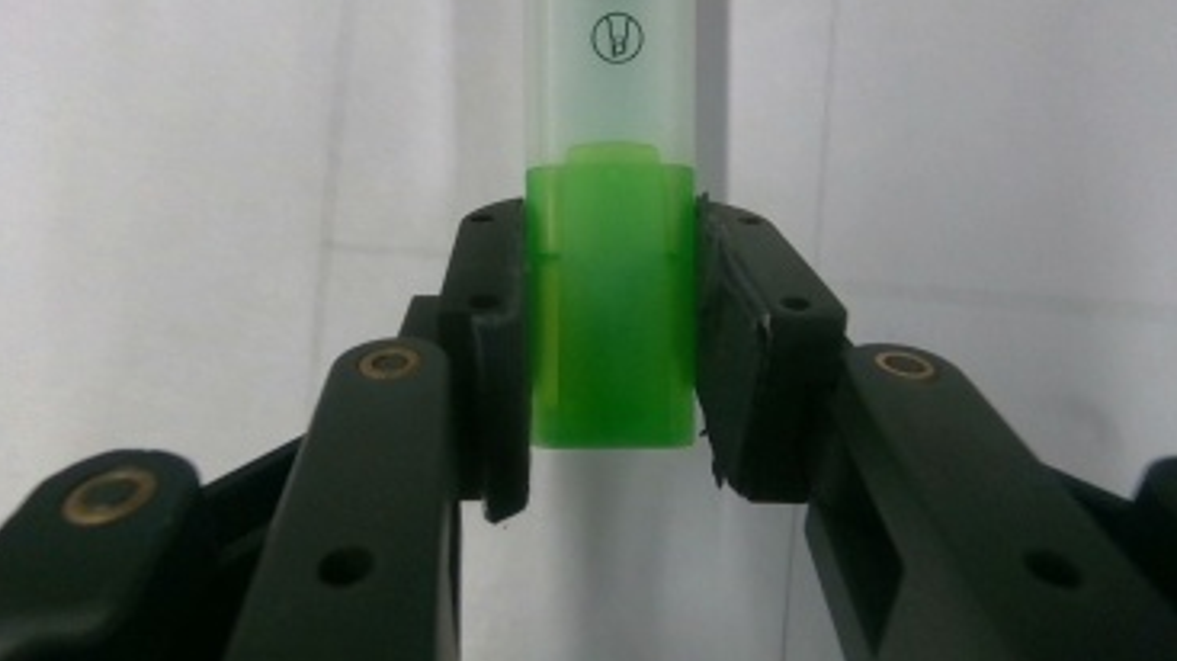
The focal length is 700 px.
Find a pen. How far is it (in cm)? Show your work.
Position in the image: (610, 264)
Edge pixels: (527, 195), (694, 195)
Span in the image = 694 - 527 = 167 px
Physical span ≈ 2.1 cm
Distance = focal length × physical span / span in the image = 700 × 2.1 / 167 = 8.8 cm
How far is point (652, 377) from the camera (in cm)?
8.9
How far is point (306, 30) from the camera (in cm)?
14.0
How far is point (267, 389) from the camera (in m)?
0.142
